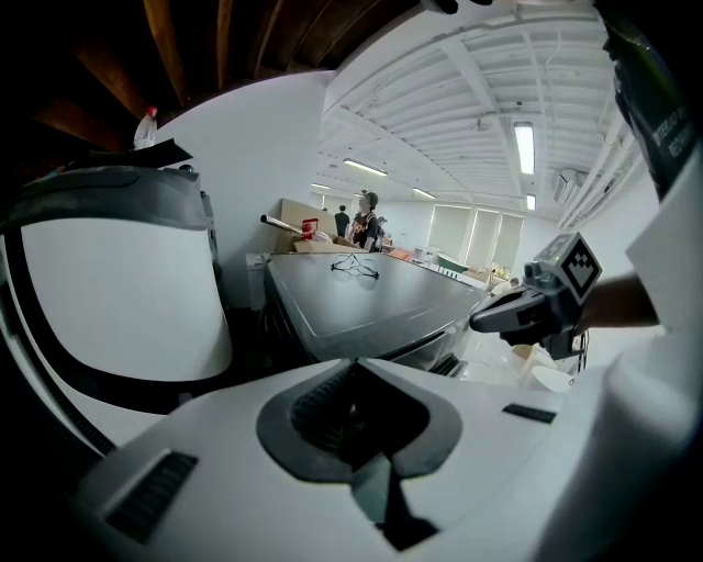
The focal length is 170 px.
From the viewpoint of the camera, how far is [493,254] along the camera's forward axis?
4.65 m

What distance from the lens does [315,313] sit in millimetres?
250

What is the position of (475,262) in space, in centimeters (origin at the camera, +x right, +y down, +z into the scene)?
(439.7, -62.3, 515.3)

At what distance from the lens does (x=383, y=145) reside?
267.6 centimetres

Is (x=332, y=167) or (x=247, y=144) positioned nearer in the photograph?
(x=247, y=144)

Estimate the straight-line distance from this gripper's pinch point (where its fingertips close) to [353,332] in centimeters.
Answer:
11.0

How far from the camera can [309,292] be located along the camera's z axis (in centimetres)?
31.7

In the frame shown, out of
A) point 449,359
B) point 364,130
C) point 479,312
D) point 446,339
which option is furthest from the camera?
point 364,130

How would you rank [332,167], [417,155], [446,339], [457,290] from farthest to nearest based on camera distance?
[332,167] → [417,155] → [457,290] → [446,339]

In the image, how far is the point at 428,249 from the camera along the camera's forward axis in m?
6.19

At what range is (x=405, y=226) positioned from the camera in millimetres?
6444

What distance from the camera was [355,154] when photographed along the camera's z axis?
328.1 centimetres

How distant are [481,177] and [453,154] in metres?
1.21

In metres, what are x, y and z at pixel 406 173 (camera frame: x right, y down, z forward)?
(1.502, -2.947, 4.006)

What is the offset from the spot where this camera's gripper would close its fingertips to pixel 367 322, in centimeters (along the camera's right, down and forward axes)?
(1.4, 1.0, 13.5)

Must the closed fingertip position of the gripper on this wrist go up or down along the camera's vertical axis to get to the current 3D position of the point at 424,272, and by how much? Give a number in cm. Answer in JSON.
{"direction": "up", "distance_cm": 8.2}

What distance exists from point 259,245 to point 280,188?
21.22 inches

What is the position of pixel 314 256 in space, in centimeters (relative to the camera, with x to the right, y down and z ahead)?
(-14.1, -8.9, 60.2)

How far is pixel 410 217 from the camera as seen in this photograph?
626.4cm

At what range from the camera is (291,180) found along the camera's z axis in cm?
130.6

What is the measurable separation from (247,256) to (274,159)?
84.7cm

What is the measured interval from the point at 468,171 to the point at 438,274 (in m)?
4.09

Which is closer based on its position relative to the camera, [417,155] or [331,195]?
[417,155]

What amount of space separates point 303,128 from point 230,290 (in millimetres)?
1614

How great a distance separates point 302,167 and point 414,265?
4.460ft

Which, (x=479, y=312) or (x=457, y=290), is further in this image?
(x=457, y=290)

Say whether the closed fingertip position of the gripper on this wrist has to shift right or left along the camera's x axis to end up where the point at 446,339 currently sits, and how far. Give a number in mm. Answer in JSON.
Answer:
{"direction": "right", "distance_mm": 159}
